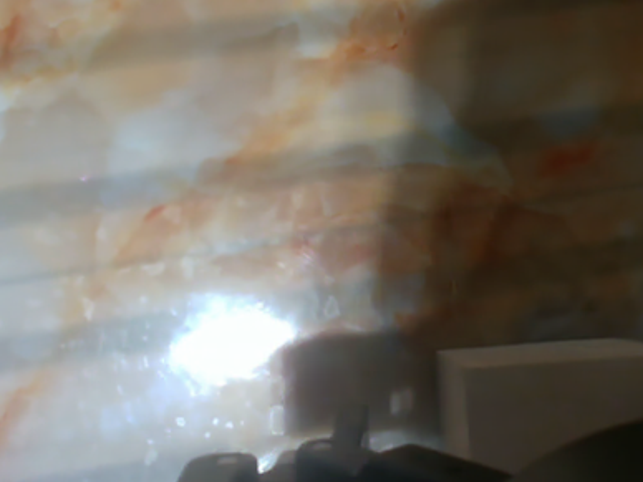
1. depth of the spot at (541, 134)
245 millimetres
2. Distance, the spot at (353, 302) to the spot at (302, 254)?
23 millimetres
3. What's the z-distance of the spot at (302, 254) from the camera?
245 millimetres
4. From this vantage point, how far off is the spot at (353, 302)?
244 millimetres
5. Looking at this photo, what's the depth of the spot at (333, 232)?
245 millimetres
